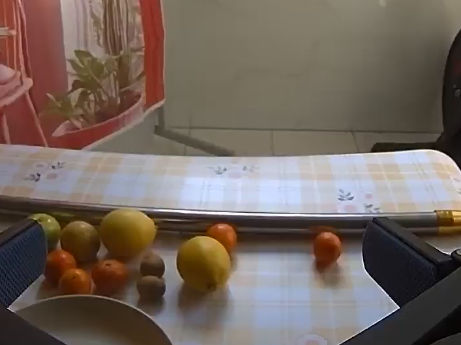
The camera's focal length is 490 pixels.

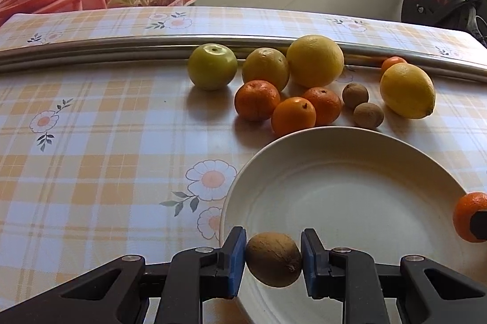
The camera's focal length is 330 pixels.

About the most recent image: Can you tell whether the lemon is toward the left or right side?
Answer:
right
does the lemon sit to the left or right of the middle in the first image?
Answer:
left
